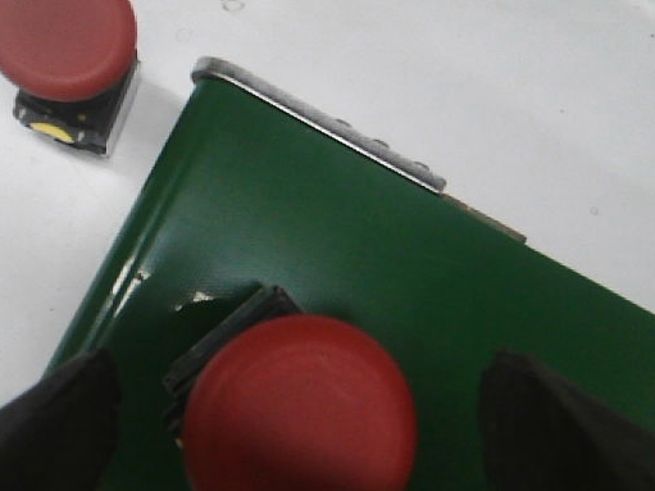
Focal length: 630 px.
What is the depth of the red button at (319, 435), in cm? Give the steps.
True size ≈ 4.4 cm
Opposite edges: (183, 435), (415, 435)
Apparent size = 415 - 183 = 232 px
Depth = focal length * true size / apparent size = 630 * 4.4 / 232 = 11.9 cm
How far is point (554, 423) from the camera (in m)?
0.093
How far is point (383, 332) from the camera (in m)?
0.183
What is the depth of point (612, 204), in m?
0.284
